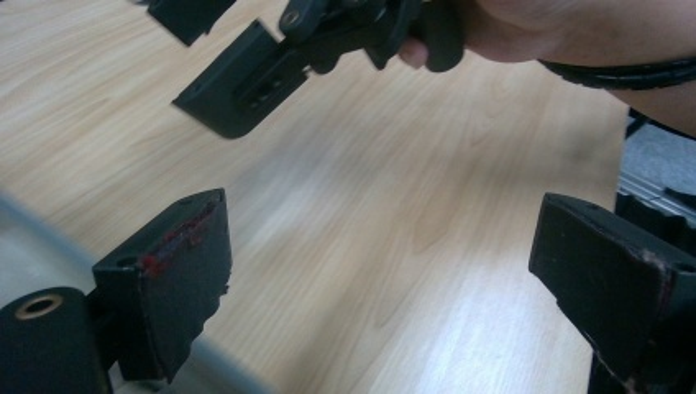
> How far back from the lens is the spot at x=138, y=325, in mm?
61
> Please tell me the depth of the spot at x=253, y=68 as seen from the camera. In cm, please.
11.3
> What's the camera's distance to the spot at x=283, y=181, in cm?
27.2
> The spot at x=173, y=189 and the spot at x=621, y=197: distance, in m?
0.406
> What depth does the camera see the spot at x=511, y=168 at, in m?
0.309
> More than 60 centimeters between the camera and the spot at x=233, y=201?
No.
